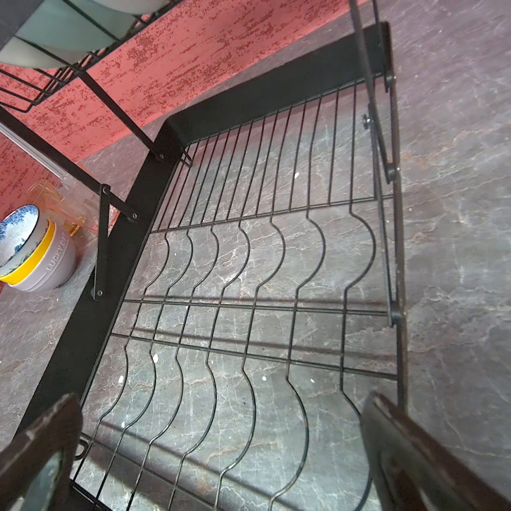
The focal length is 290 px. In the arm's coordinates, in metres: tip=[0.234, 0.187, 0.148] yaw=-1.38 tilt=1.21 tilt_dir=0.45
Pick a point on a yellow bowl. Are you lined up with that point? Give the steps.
Yellow bowl: pixel (35, 261)
Going straight down, the gripper lands at: (335, 446)
Offset right in the image ≈ -0.351 m
Offset up in the image ≈ 0.230 m
Image right, in the arm's axes = (cos(yaw), sin(yaw)) = (cos(-1.38), sin(-1.38)) = (0.190, -0.982)
Image up, in the arm's axes = (-sin(yaw), cos(yaw)) = (0.982, 0.190)
Move = offset right · image right + offset up · image up = -0.351 · (0.190, -0.982) + 0.230 · (0.982, 0.190) = (0.159, 0.388) m
Goal = tip + move = (0.234, 0.187) + (0.159, 0.388) = (0.393, 0.575) m
Length of the move = √(0.159² + 0.388²) = 0.419 m
Lined up (within 0.02 m)? 0.419 ≥ 0.02, so no
